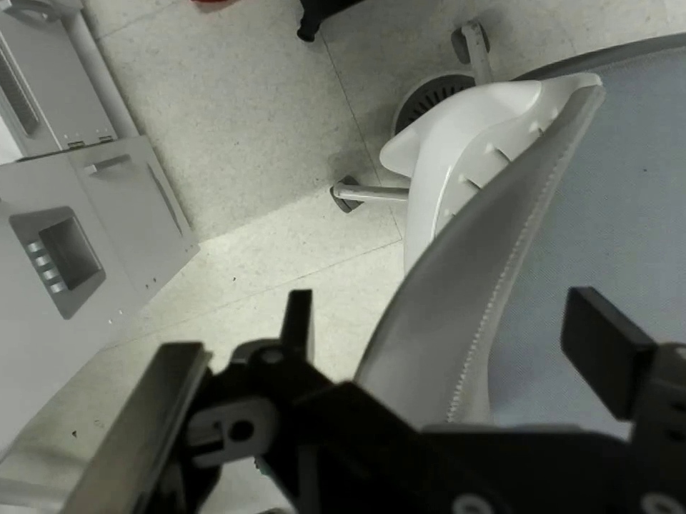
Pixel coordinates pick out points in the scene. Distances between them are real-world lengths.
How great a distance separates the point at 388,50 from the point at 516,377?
69.2 cm

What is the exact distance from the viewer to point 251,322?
1.212m

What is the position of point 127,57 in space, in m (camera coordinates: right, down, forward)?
(-0.432, -0.401, 1.057)

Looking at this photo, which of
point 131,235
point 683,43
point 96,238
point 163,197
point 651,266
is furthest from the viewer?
point 163,197

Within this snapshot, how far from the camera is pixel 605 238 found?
55.9cm

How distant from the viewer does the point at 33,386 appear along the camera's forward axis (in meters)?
0.565

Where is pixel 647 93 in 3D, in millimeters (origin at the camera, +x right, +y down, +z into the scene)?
(298, -160, 510)

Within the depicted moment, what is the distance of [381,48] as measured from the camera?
1.026 m

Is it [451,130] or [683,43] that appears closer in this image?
[451,130]

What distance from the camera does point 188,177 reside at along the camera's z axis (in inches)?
44.23

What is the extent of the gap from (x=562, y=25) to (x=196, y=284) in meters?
0.926

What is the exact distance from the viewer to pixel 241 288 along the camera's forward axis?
1.190 m

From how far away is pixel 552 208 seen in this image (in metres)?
0.555

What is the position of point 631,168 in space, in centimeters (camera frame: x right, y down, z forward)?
(29.5, -9.1, 53.2)

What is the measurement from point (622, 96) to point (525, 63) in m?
0.558

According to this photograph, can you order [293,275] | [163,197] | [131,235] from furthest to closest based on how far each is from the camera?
[293,275] → [163,197] → [131,235]

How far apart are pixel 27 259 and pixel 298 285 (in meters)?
0.626

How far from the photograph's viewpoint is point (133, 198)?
0.908m

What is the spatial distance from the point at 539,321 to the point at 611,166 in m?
0.187

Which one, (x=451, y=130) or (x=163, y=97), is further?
(x=163, y=97)

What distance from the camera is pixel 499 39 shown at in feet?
3.311

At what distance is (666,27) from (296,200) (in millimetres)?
791

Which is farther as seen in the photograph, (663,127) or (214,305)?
(214,305)
